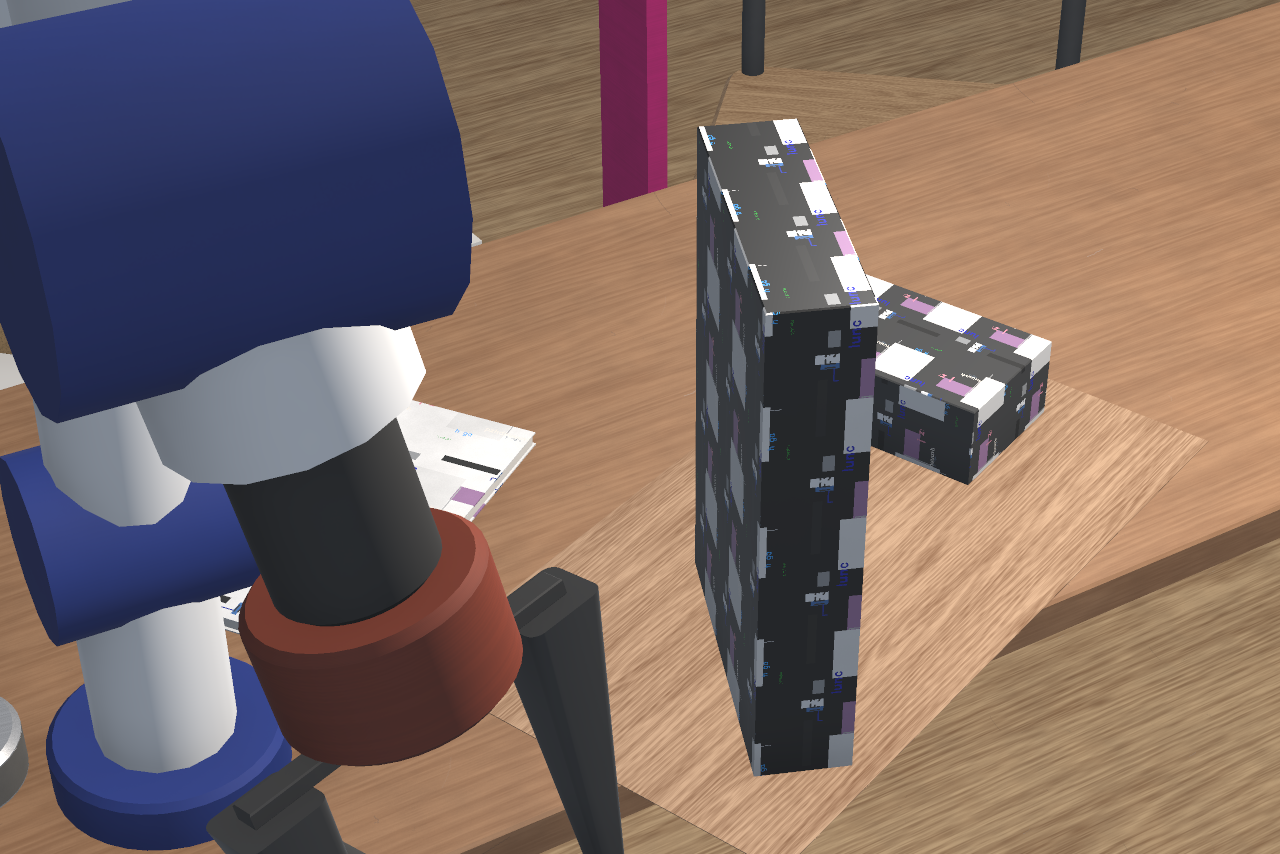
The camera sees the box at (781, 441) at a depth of 118 centimetres.
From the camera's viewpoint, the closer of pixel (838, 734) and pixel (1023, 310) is pixel (838, 734).
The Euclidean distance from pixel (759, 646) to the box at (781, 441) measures 13 centimetres.
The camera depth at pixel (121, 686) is 124 centimetres.
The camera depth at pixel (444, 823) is 129 centimetres.
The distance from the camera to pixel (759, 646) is 126 centimetres.
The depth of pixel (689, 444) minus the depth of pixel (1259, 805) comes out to -93 centimetres.
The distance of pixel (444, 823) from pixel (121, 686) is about 19 centimetres.
